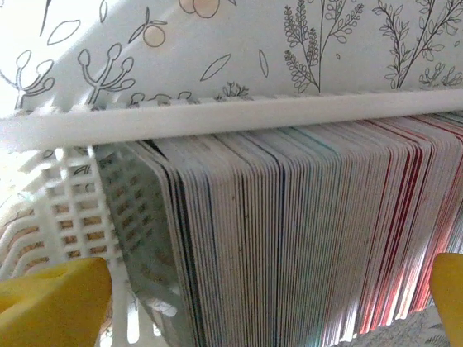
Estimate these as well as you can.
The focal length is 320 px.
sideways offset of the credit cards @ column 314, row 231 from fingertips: Right: 1.2 centimeters.
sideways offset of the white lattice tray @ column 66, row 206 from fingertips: Left: 6.9 centimeters.
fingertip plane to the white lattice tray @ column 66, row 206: 2.1 centimeters.
